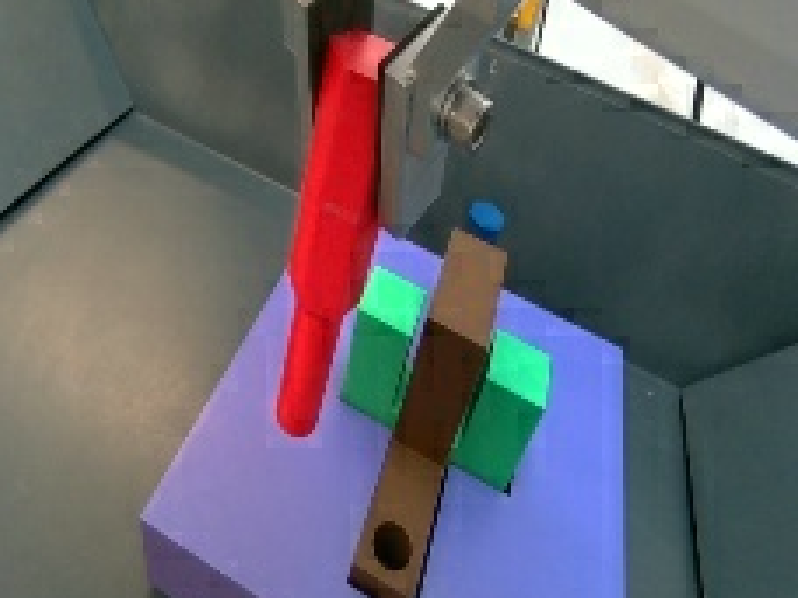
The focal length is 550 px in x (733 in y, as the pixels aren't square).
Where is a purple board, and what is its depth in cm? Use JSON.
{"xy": [253, 529], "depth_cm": 26.3}
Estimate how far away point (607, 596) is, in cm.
27.3
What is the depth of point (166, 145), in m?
0.521
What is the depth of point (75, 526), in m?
0.303
